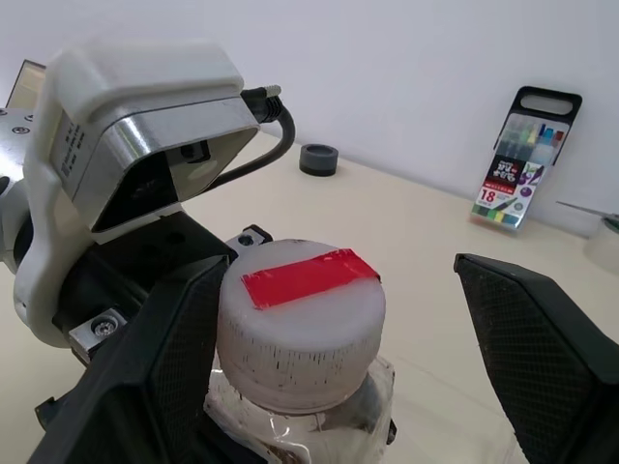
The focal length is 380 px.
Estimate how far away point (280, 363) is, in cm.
8.3
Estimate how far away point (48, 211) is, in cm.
10.3
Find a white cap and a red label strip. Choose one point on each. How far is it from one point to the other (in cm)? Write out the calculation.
White cap: at (295, 357), depth ≈ 8.2 cm
Red label strip: at (272, 287), depth ≈ 9.2 cm
Gap across the image ≈ 1.5 cm
Depth gap = 9.2 − 8.2 = 1.0 cm
Straight-line distance = √(gap across the image² + depth gap²) = √(1.5² + 1.0²) = 1.8 cm
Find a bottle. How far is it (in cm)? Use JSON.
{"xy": [302, 386], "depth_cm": 8.6}
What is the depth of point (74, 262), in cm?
12.3
